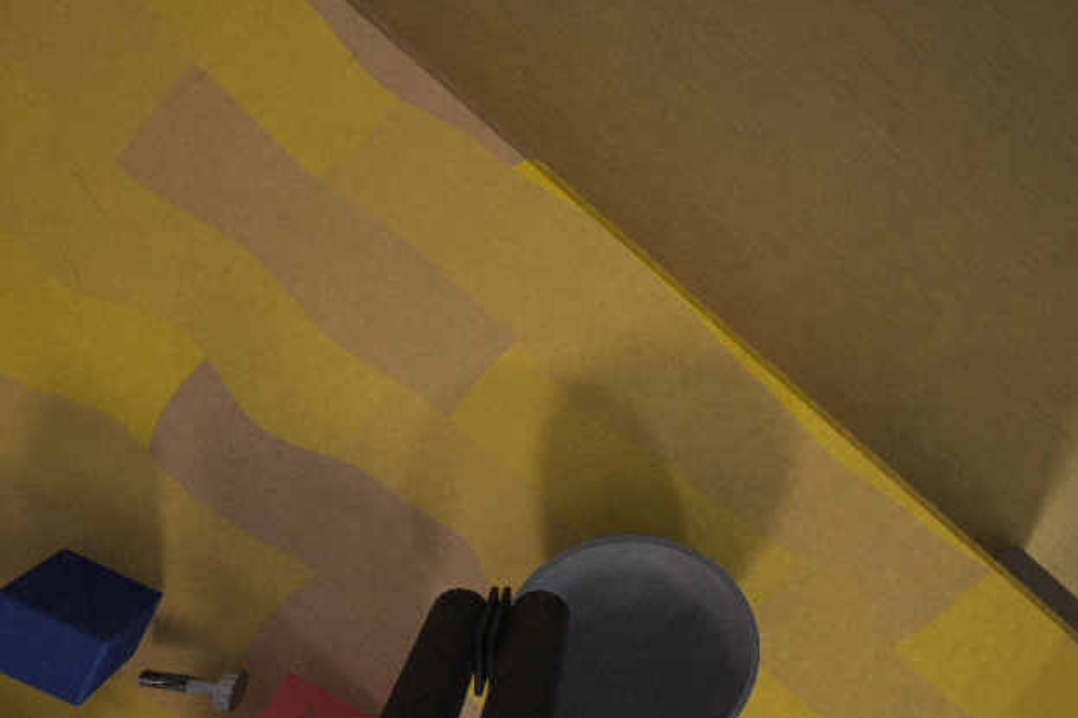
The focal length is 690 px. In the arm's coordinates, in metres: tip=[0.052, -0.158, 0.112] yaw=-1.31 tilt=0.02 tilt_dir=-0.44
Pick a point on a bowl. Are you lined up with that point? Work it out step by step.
Bowl: at (649, 635)
Spot straight below the gripper: (552, 438)
Offset right in the image: about 0.038 m
Offset up in the image: about -0.078 m
Image right, in the arm's axes = (cos(yaw), sin(yaw)) = (cos(-1.31), sin(-1.31)) = (0.258, -0.966)
Image up, in the arm's axes = (-sin(yaw), cos(yaw)) = (0.966, 0.258)
Move = offset right * image right + offset up * image up = 0.038 * (0.258, -0.966) + (-0.078) * (0.966, 0.258) = (-0.066, -0.057) m
New position = tip + move = (0.052, -0.158) + (-0.066, -0.057) = (-0.014, -0.215) m
Distance to move = sqrt((-0.066)^2 + (-0.057)^2) = 0.087 m
Lined up (within 0.02 m)? 0.087 >= 0.02, so no
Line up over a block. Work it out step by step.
Block: at (64, 627)
Spot straight below the gripper: (552, 438)
Offset right in the image: about -0.163 m
Offset up in the image: about -0.060 m
Image right, in the arm's axes = (cos(yaw), sin(yaw)) = (cos(-1.31), sin(-1.31)) = (0.258, -0.966)
Image up, in the arm's axes = (-sin(yaw), cos(yaw)) = (0.966, 0.258)
Move = offset right * image right + offset up * image up = -0.163 * (0.258, -0.966) + (-0.060) * (0.966, 0.258) = (-0.100, 0.142) m
New position = tip + move = (0.052, -0.158) + (-0.100, 0.142) = (-0.048, -0.016) m
Distance to move = sqrt((-0.100)^2 + 0.142^2) = 0.174 m
Already lined up (within 0.02 m)? 0.174 >= 0.02, so no
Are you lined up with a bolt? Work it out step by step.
Bolt: at (201, 685)
Spot straight below the gripper: (552, 438)
Offset right in the image: about -0.133 m
Offset up in the image: about -0.098 m
Image right, in the arm's axes = (cos(yaw), sin(yaw)) = (cos(-1.31), sin(-1.31)) = (0.258, -0.966)
Image up, in the arm's axes = (-sin(yaw), cos(yaw)) = (0.966, 0.258)
Move = offset right * image right + offset up * image up = -0.133 * (0.258, -0.966) + (-0.098) * (0.966, 0.258) = (-0.129, 0.103) m
New position = tip + move = (0.052, -0.158) + (-0.129, 0.103) = (-0.077, -0.055) m
Distance to move = sqrt((-0.129)^2 + 0.103^2) = 0.165 m
Lined up (within 0.02 m)? 0.165 >= 0.02, so no
